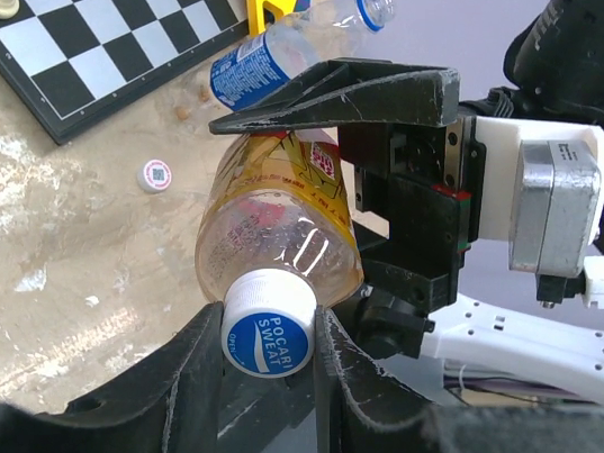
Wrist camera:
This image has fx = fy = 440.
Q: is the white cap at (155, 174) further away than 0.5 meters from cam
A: no
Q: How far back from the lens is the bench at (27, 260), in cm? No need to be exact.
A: 32
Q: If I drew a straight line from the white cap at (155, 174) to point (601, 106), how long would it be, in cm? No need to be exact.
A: 34
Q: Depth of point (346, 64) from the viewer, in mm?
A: 237
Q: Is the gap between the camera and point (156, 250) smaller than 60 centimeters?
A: yes
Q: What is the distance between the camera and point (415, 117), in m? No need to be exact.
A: 0.19
